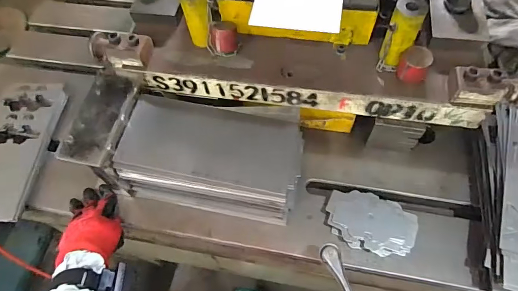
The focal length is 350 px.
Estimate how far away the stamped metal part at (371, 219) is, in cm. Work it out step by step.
Endpoints: (325, 209), (417, 235)
True span ≈ 14.3 cm
Span in the image = √((417 - 325)² + (235 - 209)²) = 96 px
Depth = focal length · true span / span in the image = 350 · 14.3 / 96 = 52.1 cm
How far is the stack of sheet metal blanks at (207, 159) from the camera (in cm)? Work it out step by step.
Endpoints: (120, 140), (300, 176)
True span ≈ 29.3 cm
Span in the image = √((300 - 120)² + (176 - 140)²) = 184 px
Depth = focal length · true span / span in the image = 350 · 29.3 / 184 = 55.7 cm
